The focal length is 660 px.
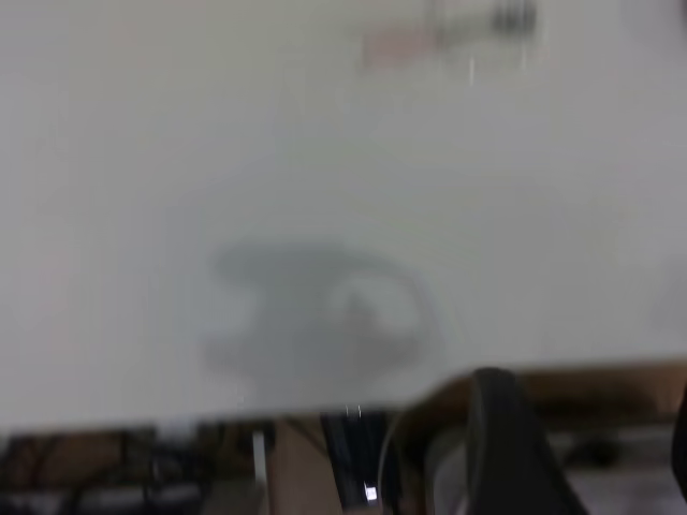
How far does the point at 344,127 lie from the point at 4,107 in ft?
0.87

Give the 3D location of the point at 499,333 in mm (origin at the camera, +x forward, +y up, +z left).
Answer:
(531, -55, -120)

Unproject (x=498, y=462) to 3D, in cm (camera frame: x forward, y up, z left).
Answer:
(9.2, -2.8, -2.1)

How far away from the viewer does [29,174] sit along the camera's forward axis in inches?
20.51

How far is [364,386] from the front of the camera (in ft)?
1.74

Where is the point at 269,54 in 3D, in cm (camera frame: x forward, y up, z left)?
(52.4, 16.8, 6.4)

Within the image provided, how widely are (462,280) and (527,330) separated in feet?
0.22

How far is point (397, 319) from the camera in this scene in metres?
0.53

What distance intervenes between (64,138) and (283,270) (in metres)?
0.20

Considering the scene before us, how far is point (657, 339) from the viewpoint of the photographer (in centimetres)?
53.3

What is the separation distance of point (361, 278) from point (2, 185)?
0.29 metres

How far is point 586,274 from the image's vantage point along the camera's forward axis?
531mm

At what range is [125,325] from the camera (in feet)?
1.72

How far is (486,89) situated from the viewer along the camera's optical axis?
52.8cm

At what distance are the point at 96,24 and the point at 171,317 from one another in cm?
23.8

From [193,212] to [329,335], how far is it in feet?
0.48

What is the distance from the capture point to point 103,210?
1.714ft

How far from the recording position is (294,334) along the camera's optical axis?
52.7 cm
